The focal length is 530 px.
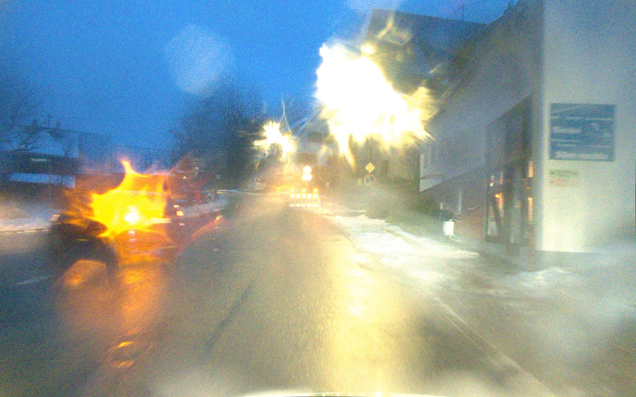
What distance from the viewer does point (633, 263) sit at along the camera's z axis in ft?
32.8

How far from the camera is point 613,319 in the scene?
695 cm

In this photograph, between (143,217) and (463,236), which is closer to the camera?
(143,217)

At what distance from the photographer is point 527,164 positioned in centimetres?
1174

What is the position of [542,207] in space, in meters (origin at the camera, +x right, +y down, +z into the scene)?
(4.25, 0.22, 10.36)

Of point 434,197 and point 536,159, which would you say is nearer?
point 536,159

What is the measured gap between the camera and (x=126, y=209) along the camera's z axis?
1167cm

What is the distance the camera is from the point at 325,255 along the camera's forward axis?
13.2 metres

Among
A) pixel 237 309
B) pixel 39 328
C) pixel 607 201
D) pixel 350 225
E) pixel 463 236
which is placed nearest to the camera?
pixel 39 328

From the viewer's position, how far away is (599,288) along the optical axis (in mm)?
8752

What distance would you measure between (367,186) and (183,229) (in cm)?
1725

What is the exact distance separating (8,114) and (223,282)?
29065 millimetres

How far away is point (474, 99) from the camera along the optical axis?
16.1 metres

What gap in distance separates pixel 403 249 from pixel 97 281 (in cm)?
760

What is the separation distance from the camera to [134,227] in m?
11.6

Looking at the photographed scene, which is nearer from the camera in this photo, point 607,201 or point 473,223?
point 607,201

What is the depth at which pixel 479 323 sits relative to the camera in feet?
21.0

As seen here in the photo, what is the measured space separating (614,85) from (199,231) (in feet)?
30.3

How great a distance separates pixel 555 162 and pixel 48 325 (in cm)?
883

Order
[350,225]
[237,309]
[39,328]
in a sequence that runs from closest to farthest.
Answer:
[39,328] → [237,309] → [350,225]

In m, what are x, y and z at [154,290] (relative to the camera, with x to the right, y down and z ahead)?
(-2.61, 1.41, 8.27)

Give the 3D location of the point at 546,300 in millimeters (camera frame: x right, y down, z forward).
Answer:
(3312, 1488, 7951)

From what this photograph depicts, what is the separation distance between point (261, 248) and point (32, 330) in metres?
8.88
